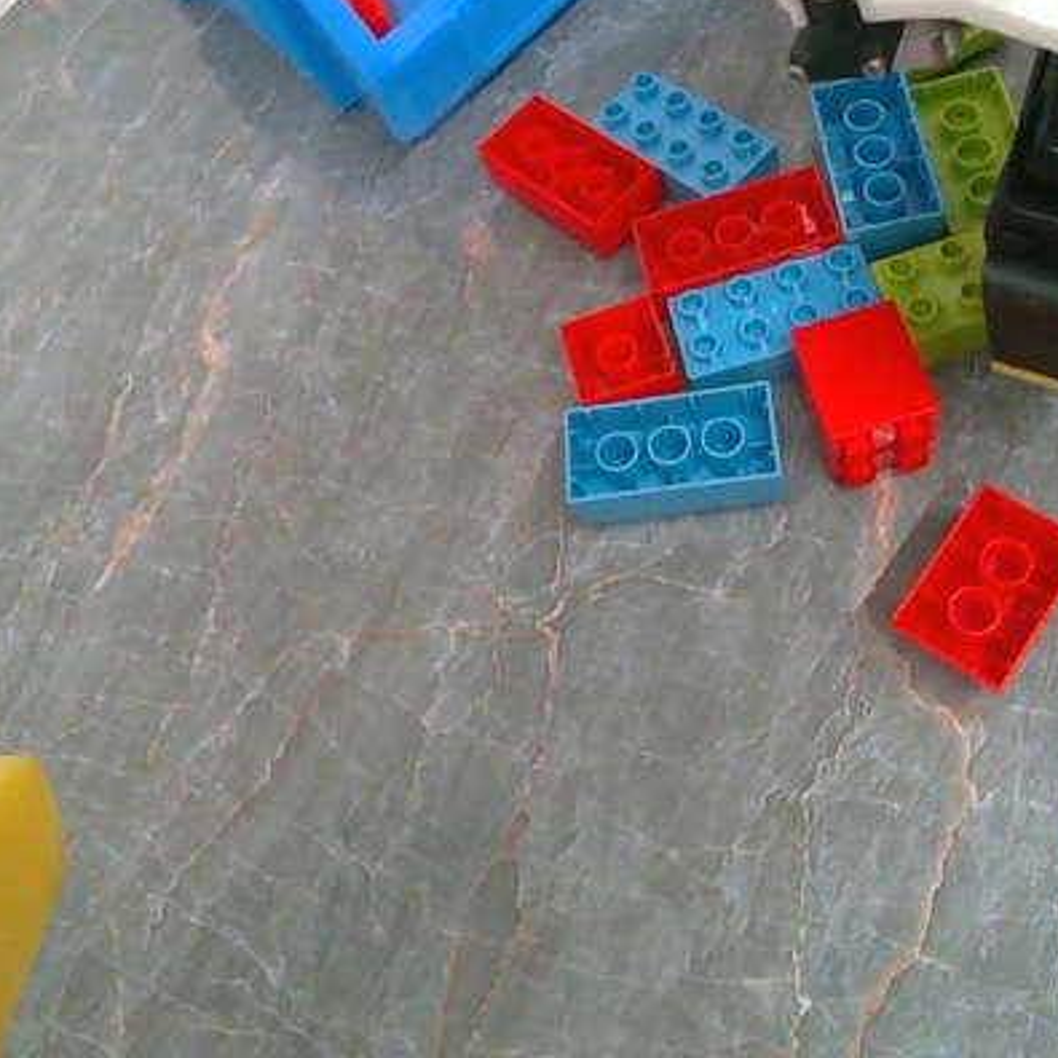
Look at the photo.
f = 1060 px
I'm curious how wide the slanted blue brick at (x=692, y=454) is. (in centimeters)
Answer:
3.5 centimeters
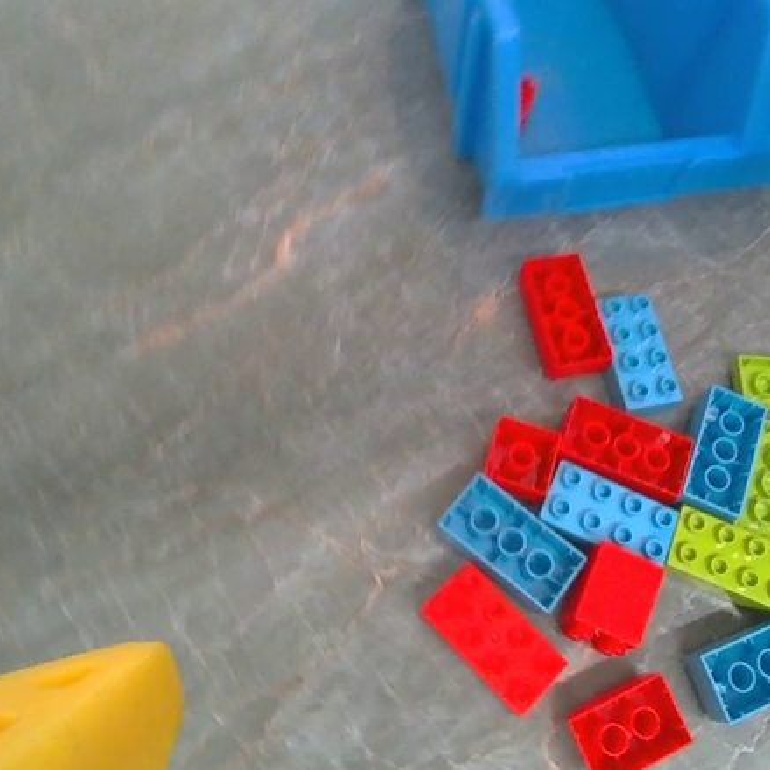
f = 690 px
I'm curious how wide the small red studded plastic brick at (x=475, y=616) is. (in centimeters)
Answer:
3.2 centimeters
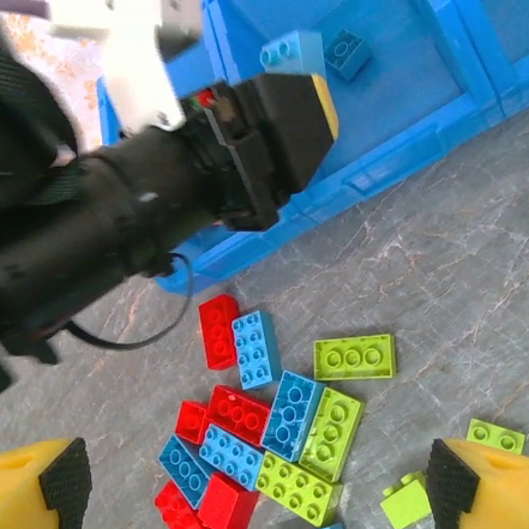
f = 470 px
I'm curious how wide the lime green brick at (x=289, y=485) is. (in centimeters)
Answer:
3.2 centimeters
